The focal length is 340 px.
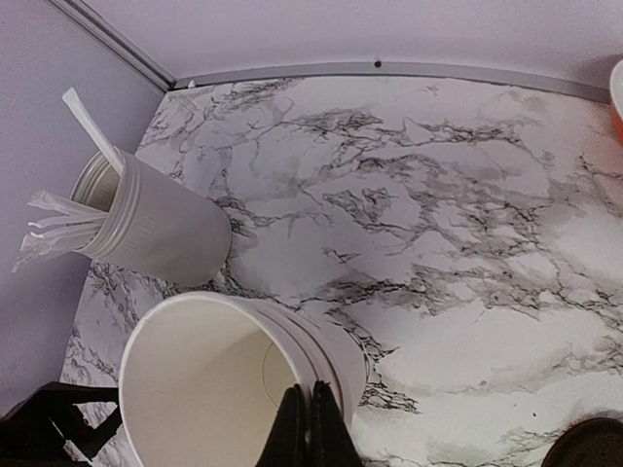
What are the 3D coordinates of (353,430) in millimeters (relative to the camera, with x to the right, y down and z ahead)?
(42, 169, 249)

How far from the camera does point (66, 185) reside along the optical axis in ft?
1.610

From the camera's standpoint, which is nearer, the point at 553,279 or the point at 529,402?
the point at 529,402

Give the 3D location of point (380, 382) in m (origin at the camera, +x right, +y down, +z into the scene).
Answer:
(0.063, 0.126, 0.254)

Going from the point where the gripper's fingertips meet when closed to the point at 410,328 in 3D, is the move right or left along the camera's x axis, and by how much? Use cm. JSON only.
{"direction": "right", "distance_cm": 8.6}

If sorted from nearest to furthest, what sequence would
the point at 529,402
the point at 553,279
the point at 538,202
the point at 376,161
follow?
the point at 529,402, the point at 553,279, the point at 538,202, the point at 376,161

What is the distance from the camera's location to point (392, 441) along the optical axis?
0.761ft

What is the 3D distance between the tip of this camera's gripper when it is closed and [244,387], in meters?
0.085

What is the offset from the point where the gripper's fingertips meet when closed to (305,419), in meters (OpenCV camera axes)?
(-0.001, -0.004, -0.017)

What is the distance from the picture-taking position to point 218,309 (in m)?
0.134

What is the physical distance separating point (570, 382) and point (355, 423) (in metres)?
0.181

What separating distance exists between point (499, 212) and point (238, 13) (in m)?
0.385

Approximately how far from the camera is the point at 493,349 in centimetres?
22.3

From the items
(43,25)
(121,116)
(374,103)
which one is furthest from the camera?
(121,116)

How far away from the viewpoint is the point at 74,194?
294mm

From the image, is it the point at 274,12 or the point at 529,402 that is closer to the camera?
the point at 529,402

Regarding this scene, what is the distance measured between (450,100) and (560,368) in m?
0.269

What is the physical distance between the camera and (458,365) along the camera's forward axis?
0.759ft

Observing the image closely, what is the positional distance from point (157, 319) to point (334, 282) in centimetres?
20.2

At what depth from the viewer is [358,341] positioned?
0.274m

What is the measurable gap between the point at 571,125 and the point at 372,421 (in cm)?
32.7

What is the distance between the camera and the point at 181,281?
0.354 metres

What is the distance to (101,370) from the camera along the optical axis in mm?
417

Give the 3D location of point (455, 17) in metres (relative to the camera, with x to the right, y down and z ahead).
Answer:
(0.152, -0.214, 0.267)

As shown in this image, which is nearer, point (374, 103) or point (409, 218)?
point (409, 218)

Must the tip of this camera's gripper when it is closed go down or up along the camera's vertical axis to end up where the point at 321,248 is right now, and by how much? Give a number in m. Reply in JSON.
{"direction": "up", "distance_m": 0.035}

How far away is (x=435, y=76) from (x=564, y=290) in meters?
0.256
